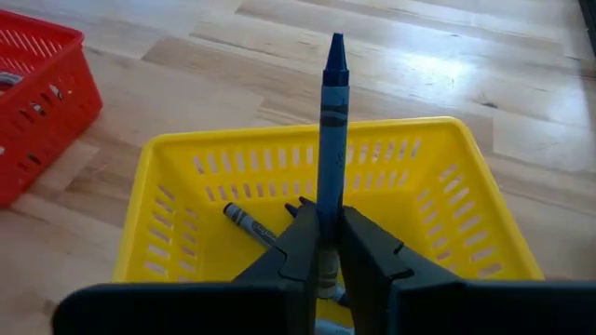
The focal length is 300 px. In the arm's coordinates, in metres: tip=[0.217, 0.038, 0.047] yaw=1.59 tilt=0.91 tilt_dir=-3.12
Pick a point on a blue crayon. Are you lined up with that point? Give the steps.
Blue crayon: at (331, 140)
Where the gripper would land, going straight down: (333, 219)
Offset right in the picture ≈ -0.003 m
Offset up in the picture ≈ 0.014 m
Picture right, in the arm's axes = (cos(yaw), sin(yaw)) = (cos(1.59), sin(1.59)) = (-0.019, 1.000)
Picture up, in the arm's axes = (-sin(yaw), cos(yaw)) = (-1.000, -0.019)
Move = offset right × picture right + offset up × picture up = -0.003 × (-0.019, 1.000) + 0.014 × (-1.000, -0.019) = (-0.014, -0.003) m
Goal = tip + move = (0.217, 0.038) + (-0.014, -0.003) = (0.203, 0.035) m
Length of the move = √((-0.014)² + (-0.003)²) = 0.014 m
Lined up (within 0.02 m)? 0.014 < 0.02, so yes
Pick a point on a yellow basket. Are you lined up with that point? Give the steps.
Yellow basket: at (438, 168)
Where the gripper would land, going straight down: (333, 219)
Offset right in the picture ≈ 0.059 m
Offset up in the picture ≈ 0.042 m
Picture right, in the arm's axes = (cos(yaw), sin(yaw)) = (cos(1.59), sin(1.59)) = (-0.019, 1.000)
Picture up, in the arm's axes = (-sin(yaw), cos(yaw)) = (-1.000, -0.019)
Move = offset right × picture right + offset up × picture up = 0.059 × (-0.019, 1.000) + 0.042 × (-1.000, -0.019) = (-0.043, 0.058) m
Goal = tip + move = (0.217, 0.038) + (-0.043, 0.058) = (0.174, 0.096) m
Length of the move = √((-0.043)² + 0.058²) = 0.072 m
Lined up (within 0.02 m)? 0.072 ≥ 0.02, so no
